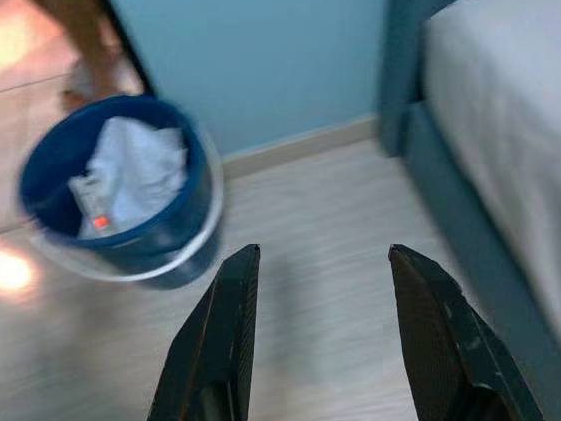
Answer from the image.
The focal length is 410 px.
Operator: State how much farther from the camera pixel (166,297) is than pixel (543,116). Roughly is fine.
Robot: Something like 15 inches.
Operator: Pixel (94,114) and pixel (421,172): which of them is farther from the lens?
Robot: Pixel (421,172), I'd say.
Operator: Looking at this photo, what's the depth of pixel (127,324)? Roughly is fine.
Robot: Looks like 32 inches.
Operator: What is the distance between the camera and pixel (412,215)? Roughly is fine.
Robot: 33 inches.
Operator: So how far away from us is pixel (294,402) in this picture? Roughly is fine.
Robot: Approximately 27 inches.
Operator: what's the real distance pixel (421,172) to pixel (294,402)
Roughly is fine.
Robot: I'd say 20 inches.
